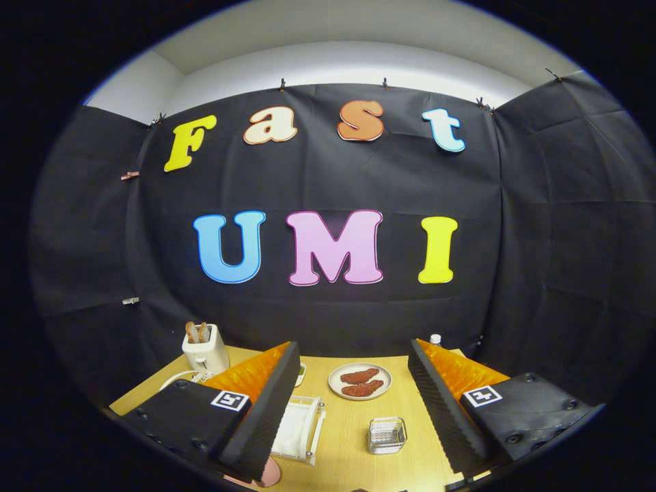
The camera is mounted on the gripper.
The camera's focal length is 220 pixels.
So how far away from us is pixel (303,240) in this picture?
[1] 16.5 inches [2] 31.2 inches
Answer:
[2] 31.2 inches
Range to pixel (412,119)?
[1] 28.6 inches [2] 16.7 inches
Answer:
[1] 28.6 inches
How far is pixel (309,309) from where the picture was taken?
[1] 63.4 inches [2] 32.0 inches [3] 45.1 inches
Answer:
[2] 32.0 inches
